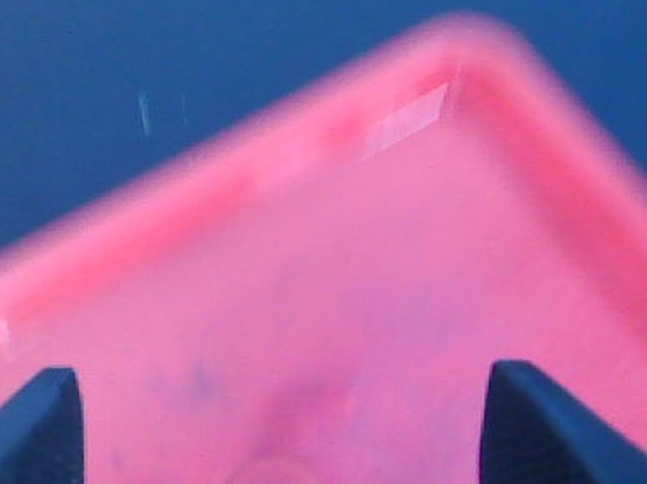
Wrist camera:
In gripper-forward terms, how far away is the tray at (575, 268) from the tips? About 28.2 cm.
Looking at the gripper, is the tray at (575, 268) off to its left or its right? Right.
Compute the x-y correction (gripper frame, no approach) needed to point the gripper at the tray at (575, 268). 14.9 cm right; 10.9 cm down.
